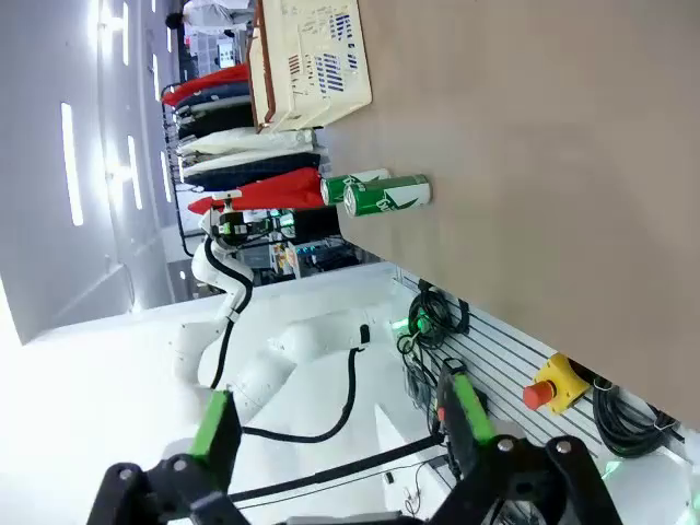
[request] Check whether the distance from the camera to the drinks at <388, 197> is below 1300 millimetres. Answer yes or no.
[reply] Yes.
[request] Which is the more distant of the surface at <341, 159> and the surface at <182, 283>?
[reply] The surface at <182, 283>.
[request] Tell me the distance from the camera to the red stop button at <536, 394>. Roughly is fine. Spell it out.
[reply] Five hundred four millimetres.
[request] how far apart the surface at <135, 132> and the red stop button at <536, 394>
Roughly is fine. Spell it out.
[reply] Six thousand three hundred fifty millimetres.
